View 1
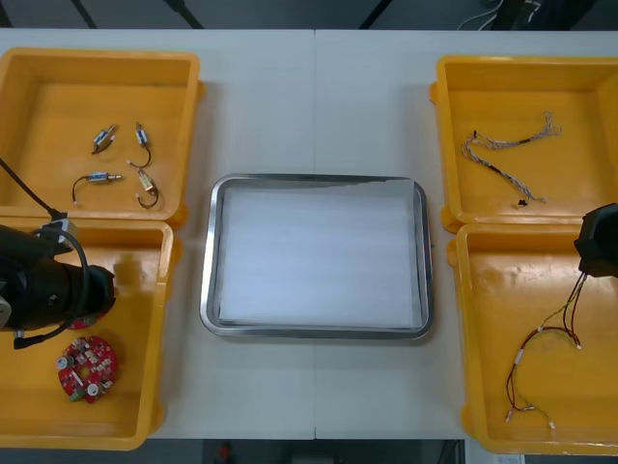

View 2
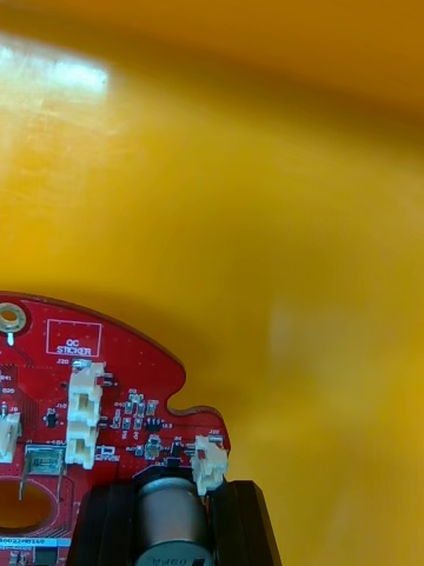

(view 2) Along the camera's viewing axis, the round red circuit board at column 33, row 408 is 9.3 centimeters out.
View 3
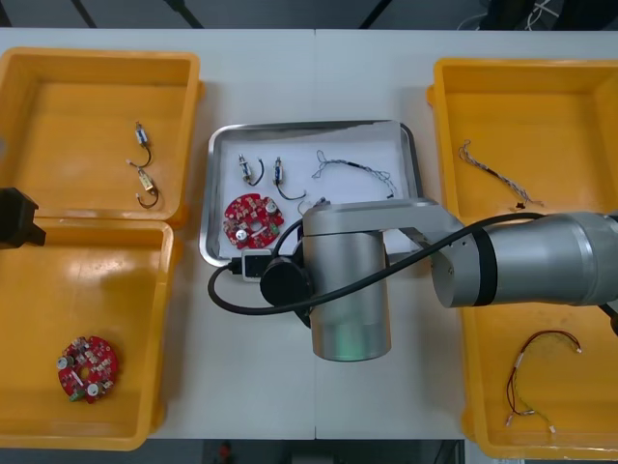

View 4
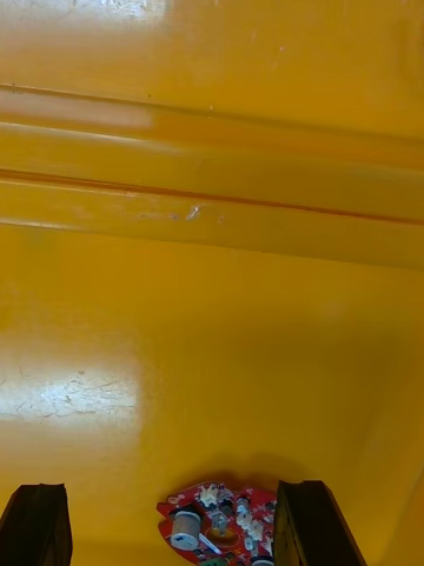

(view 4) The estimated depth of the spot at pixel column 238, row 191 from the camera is 14.1 centimeters.
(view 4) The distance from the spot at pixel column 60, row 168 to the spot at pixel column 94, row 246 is 7.8 centimeters.
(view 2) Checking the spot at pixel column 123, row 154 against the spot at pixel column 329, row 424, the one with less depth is the spot at pixel column 123, row 154.
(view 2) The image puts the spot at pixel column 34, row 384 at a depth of 9.1 centimeters.
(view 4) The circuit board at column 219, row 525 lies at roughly 27.2 centimeters from the camera.
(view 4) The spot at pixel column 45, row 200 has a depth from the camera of 13.9 centimeters.
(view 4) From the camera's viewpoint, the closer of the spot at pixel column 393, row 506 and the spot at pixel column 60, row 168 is the spot at pixel column 60, row 168.
